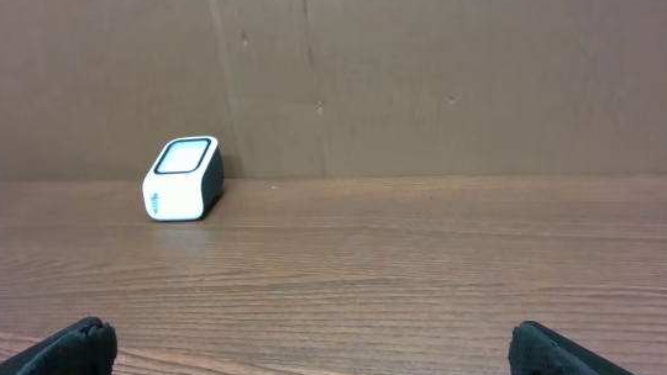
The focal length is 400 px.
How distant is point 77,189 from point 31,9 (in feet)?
1.04

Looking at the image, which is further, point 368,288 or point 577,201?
point 577,201

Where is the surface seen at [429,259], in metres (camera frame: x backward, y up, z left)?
(-0.426, -0.076, -0.101)

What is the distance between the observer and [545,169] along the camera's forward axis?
0.58 meters

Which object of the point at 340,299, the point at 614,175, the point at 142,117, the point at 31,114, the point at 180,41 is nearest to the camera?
the point at 340,299

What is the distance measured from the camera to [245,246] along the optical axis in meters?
0.49

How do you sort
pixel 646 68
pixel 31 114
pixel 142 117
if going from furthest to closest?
1. pixel 31 114
2. pixel 142 117
3. pixel 646 68

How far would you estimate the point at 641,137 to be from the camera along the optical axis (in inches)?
21.19

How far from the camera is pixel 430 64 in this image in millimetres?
555

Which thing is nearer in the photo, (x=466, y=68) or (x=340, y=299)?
(x=340, y=299)

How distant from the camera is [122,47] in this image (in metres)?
0.65

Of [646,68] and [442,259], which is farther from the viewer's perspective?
[646,68]

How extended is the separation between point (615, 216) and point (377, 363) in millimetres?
344

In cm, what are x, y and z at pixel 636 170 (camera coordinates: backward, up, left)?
(-55.7, 2.3, -41.4)

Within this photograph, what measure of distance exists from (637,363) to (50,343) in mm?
359

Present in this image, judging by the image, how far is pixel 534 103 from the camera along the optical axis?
0.55 meters

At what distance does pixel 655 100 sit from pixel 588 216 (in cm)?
18.7

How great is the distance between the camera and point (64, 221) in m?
0.61

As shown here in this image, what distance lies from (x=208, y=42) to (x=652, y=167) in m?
0.66

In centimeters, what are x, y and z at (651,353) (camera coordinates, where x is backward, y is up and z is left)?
(-29.5, -12.1, -23.1)

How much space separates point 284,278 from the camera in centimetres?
42.1

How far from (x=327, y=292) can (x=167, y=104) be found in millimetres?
462

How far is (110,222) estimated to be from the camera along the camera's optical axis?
58.7cm
